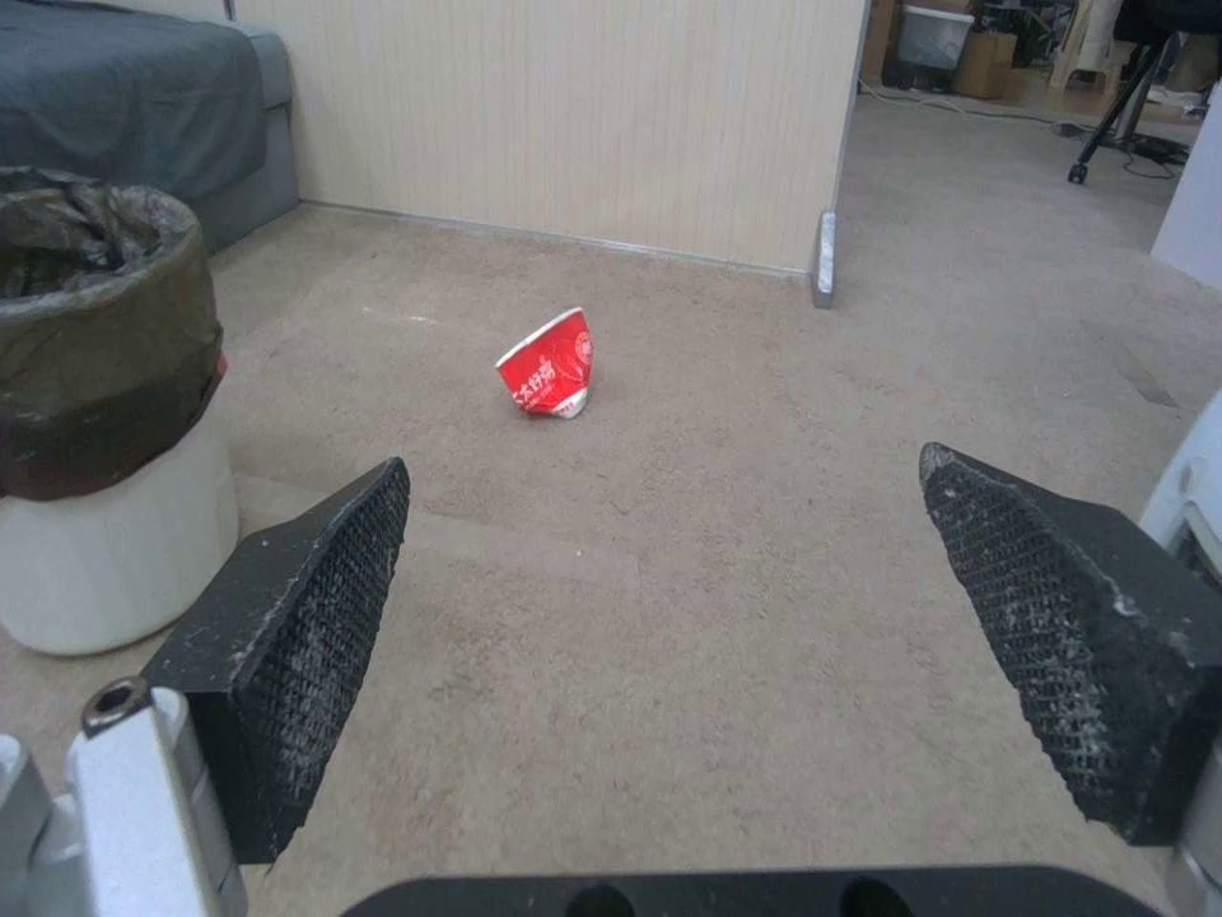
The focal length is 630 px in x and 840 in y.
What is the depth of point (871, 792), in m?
0.467
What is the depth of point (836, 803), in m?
0.460
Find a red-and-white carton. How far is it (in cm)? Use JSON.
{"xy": [550, 368], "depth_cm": 89.1}
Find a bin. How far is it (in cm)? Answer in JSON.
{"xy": [116, 548], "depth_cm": 52.4}
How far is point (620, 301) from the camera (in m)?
1.186
